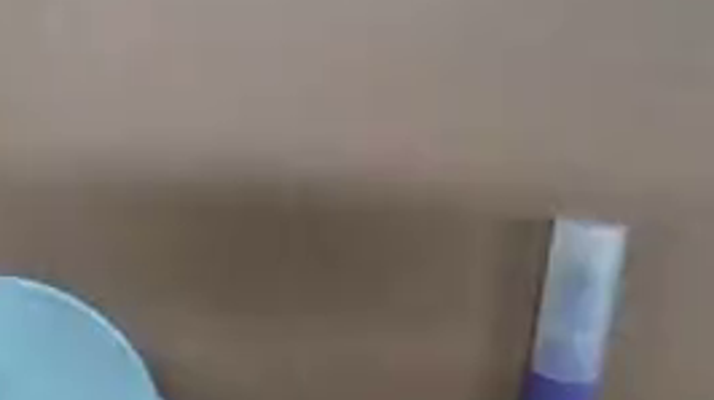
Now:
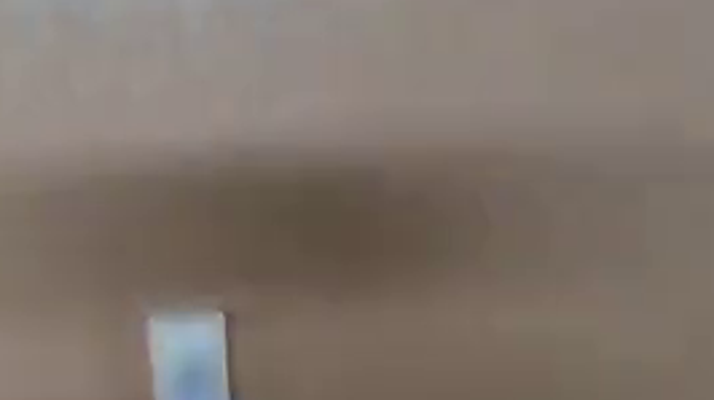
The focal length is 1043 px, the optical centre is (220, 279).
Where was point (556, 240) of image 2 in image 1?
out of view
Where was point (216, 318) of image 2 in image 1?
[619, 228]
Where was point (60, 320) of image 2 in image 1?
[469, 205]
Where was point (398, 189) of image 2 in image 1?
out of view
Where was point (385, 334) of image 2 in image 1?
out of view
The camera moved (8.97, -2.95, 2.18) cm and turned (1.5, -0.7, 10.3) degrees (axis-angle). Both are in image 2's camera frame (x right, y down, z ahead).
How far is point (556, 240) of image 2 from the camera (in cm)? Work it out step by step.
Match in image 1: out of view, so can't triangulate
Depth by eye ≈ 21.3 cm
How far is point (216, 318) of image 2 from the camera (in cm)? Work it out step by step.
Match in image 1: (619, 228)
Lens distortion: small
With the camera's turn undone = (619, 228) rotated by (-1.5, 0.7, -10.3) degrees = (620, 183)
Parallax in x = 620 - 216 = 404 px
Pixels from centre = 620 - 220 = 400 px
Depth = (focal length × move right - pixels from centre × move ahead) / parallax = (1043 × 8.97 - 400 × 2.18) / 404 = (9355.71 - 872) / 404 = 8483.71 / 404 = 21.0 cm
